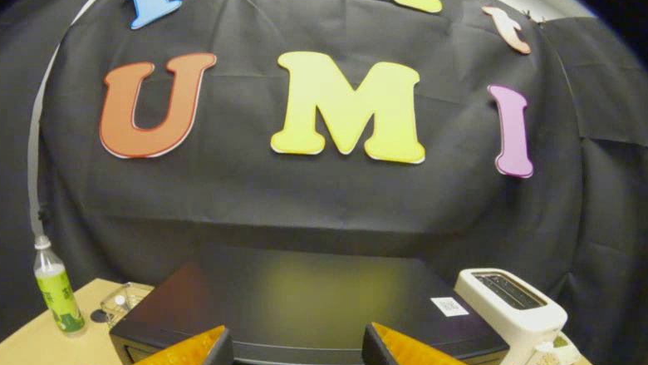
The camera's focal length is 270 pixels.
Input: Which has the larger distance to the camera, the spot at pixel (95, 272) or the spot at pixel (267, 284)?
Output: spot at pixel (95, 272)
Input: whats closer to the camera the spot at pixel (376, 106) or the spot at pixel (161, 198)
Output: spot at pixel (161, 198)
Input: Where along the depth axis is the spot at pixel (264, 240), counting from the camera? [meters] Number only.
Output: 0.524
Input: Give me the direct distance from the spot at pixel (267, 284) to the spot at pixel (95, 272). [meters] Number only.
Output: 0.614
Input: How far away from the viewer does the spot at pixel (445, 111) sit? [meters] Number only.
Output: 0.627
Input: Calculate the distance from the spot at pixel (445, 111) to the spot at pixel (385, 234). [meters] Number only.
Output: 0.390
